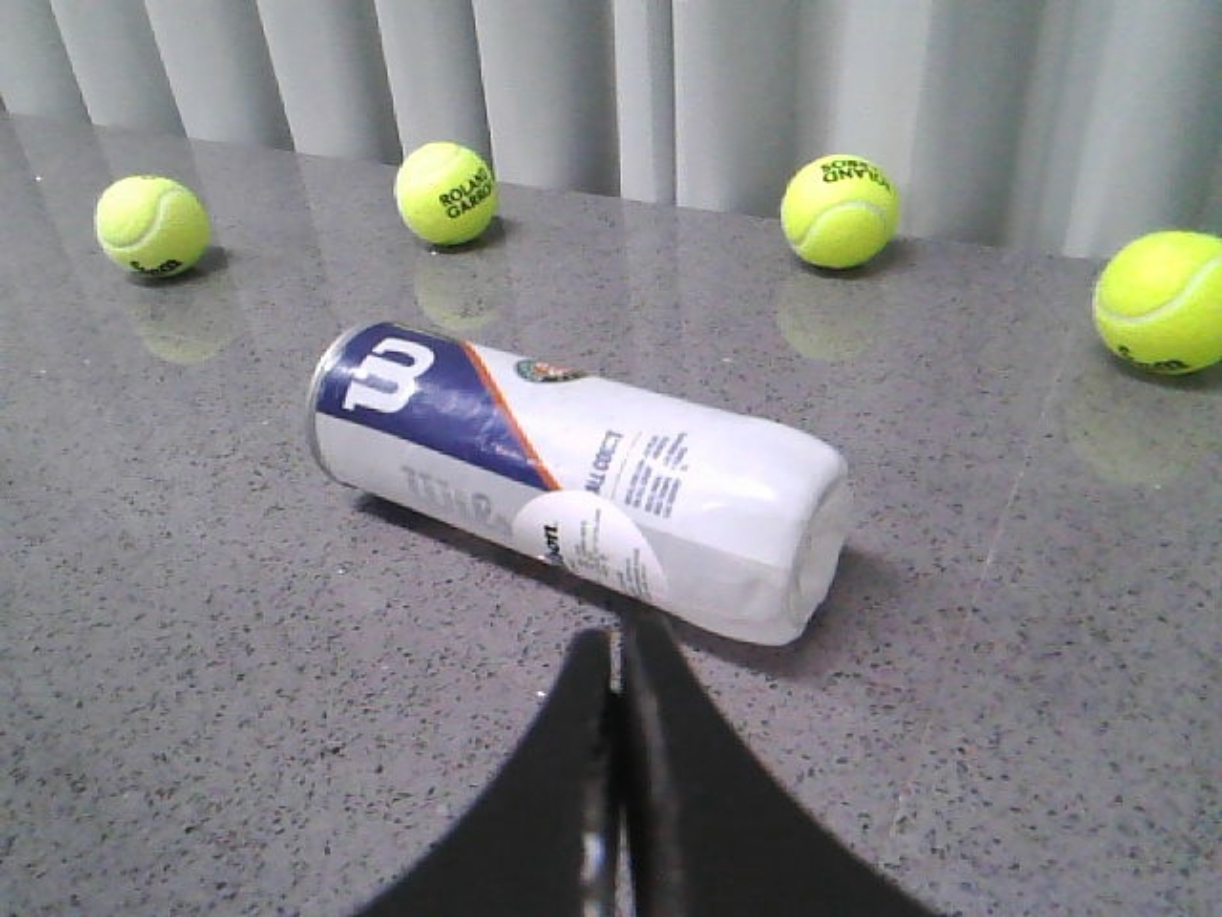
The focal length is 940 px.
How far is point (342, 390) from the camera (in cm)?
36.4
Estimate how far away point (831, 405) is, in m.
0.461
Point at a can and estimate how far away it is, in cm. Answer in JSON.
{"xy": [701, 511], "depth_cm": 29.4}
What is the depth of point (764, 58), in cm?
62.4
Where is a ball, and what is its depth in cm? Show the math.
Position in the image: (1156, 304)
Edge pixels: (1157, 232), (1157, 371)
Span in pixels = 371 − 232 = 139 px
Physical span ≈ 6.6 cm
Depth = focal length × physical span ÷ span in pixels = 940 × 6.6 ÷ 139 = 44.6 cm
